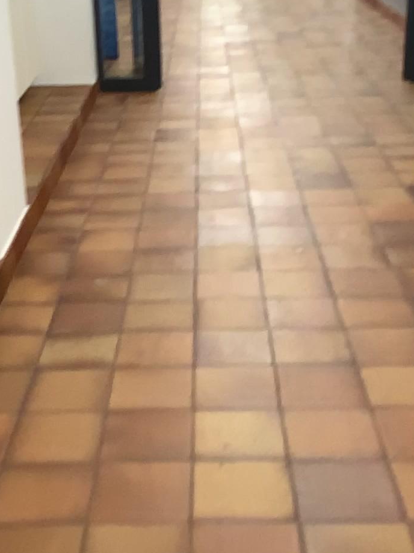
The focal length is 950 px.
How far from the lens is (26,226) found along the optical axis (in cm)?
408

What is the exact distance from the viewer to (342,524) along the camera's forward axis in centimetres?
223

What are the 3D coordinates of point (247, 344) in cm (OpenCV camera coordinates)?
(13, 22, 309)

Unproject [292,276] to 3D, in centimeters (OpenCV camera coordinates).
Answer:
(32, 0, 359)

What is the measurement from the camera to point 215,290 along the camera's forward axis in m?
3.48

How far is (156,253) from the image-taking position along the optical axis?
3.81 m

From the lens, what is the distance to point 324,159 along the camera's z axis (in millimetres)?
4923

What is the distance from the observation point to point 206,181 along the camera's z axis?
183 inches

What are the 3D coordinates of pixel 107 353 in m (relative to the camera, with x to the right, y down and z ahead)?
(-0.32, 0.24, 3.03)

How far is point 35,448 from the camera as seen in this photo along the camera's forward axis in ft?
8.34

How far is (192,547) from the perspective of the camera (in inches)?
85.2

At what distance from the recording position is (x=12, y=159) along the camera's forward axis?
3557 mm
